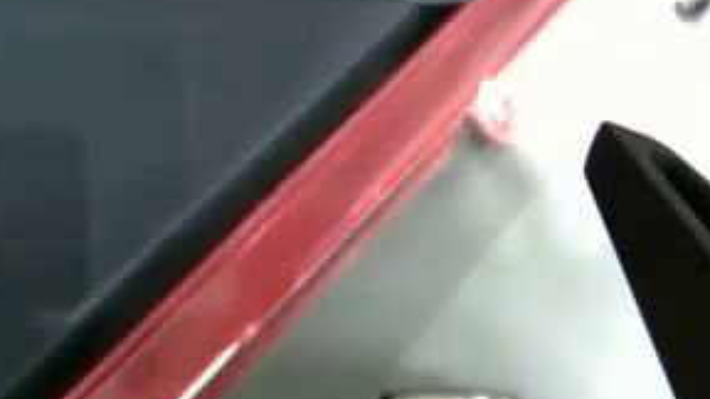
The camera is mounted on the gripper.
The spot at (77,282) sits 17.8 centimeters from the camera.
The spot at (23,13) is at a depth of 19.7 centimeters.
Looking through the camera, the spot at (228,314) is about 20.3 centimeters away.
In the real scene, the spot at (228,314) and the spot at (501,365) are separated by 107.1 centimeters, point to point.
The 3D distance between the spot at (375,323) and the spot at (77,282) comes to 102.0 centimeters.
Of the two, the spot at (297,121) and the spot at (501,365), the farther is the spot at (501,365).
